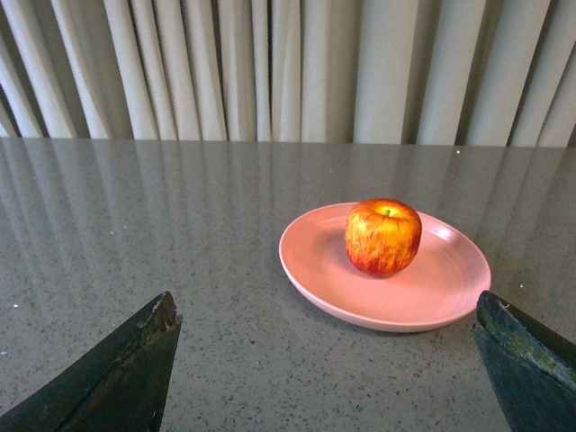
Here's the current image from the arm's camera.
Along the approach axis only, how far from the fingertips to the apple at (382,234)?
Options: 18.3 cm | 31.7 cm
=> 18.3 cm
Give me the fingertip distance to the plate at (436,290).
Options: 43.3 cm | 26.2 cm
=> 26.2 cm
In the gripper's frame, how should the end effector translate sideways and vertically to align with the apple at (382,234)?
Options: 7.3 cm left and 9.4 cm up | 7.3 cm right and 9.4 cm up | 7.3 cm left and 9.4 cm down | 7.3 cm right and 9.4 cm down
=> 7.3 cm right and 9.4 cm down
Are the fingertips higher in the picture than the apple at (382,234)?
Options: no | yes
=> no
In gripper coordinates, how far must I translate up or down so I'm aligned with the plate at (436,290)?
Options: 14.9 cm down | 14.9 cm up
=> 14.9 cm down
